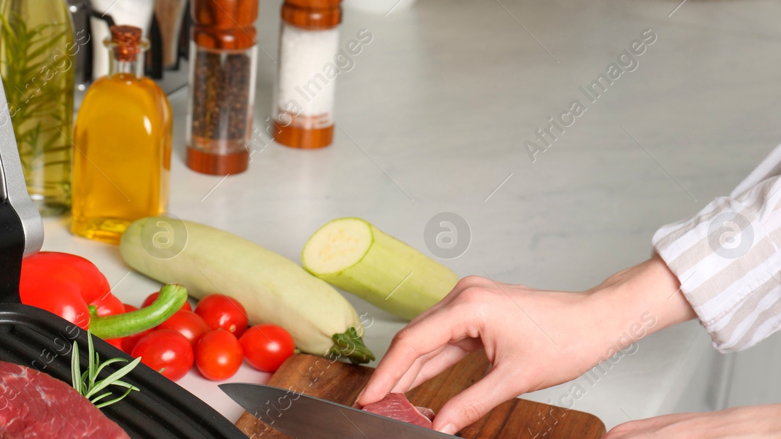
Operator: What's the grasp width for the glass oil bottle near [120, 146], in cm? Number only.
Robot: 6.7
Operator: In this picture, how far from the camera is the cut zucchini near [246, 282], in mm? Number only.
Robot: 1072
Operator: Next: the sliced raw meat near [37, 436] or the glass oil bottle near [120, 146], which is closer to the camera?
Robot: sliced raw meat
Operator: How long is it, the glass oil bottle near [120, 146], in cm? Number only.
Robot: 15.1
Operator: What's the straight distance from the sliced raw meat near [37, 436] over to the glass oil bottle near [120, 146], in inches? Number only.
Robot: 15.6
